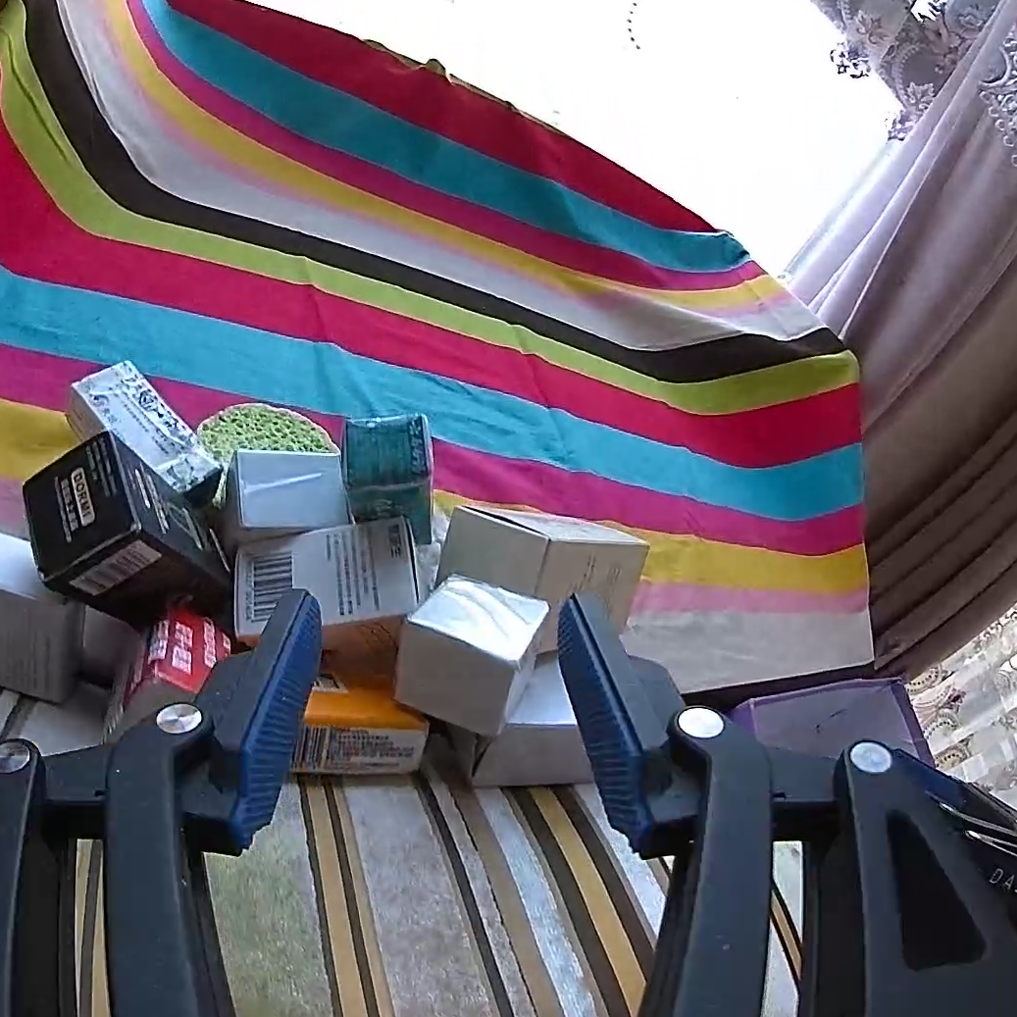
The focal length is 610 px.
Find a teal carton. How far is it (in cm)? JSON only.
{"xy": [389, 465], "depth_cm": 20.4}
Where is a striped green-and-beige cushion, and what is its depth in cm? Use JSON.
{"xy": [408, 896], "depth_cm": 14.5}
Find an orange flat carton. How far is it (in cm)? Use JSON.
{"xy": [359, 734], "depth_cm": 18.6}
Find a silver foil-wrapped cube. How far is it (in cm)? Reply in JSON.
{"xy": [465, 650], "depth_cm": 18.3}
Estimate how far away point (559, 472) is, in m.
0.41
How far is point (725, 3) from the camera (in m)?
0.53
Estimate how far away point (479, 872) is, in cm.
16.0
